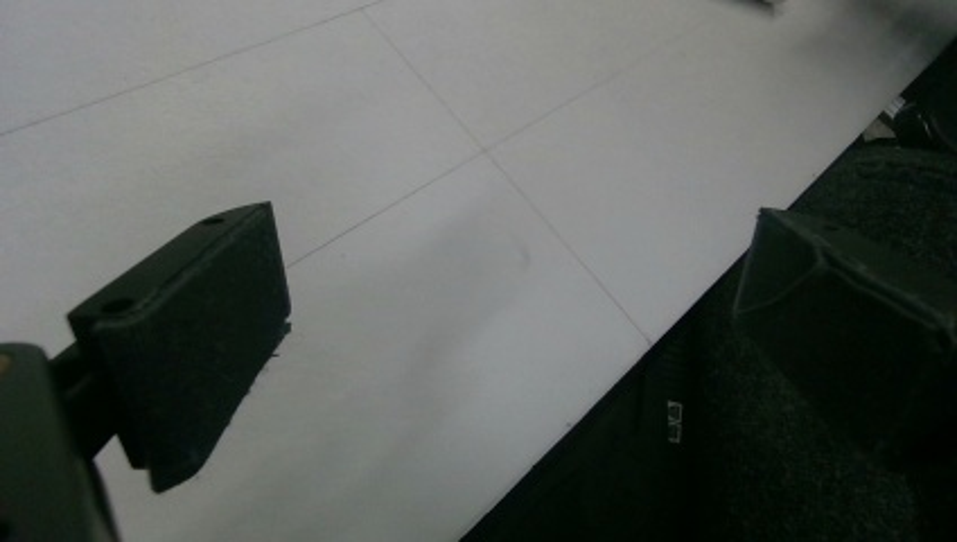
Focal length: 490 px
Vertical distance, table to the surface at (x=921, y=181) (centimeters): 2.3
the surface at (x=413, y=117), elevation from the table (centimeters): 0.0
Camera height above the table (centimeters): 16.7
